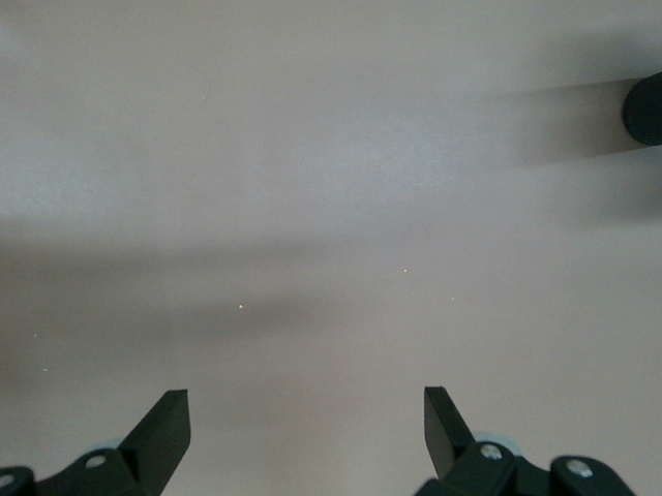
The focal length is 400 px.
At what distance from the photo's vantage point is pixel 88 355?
23.15 inches

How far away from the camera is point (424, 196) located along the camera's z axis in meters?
0.557

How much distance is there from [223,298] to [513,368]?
437 millimetres

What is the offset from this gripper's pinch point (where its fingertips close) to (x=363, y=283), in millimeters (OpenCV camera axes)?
(53, -11, 409)

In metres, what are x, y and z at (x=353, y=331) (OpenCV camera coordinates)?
(0.028, 0.118, 0.581)

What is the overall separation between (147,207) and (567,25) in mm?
623

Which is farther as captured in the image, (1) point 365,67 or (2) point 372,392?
(2) point 372,392

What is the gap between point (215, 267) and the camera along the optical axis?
1.873 feet

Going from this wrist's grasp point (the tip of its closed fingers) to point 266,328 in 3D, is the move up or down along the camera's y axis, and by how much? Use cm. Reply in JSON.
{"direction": "down", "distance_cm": 5.4}

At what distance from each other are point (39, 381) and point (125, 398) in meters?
0.130

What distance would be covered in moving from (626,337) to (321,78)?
0.574 metres

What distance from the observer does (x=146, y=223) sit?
56.4 centimetres

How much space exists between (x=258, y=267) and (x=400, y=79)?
1.065 ft

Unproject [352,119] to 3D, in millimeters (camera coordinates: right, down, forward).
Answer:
(25, -178, 544)

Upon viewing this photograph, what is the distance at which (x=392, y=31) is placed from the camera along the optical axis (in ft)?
1.740

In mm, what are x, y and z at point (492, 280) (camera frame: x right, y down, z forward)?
(228, 44, 571)

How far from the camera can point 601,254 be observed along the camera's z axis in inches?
22.26

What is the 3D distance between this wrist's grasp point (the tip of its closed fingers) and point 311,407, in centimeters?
46.8

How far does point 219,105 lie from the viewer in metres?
0.543

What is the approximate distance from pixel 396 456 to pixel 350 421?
3.60 inches

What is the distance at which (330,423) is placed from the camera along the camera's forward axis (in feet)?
1.966

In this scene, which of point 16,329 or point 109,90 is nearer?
point 109,90

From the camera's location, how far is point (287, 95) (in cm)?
54.1

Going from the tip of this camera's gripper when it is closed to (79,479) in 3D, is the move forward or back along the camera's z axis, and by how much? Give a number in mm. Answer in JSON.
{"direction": "back", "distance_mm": 66}

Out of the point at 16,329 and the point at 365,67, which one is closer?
the point at 365,67
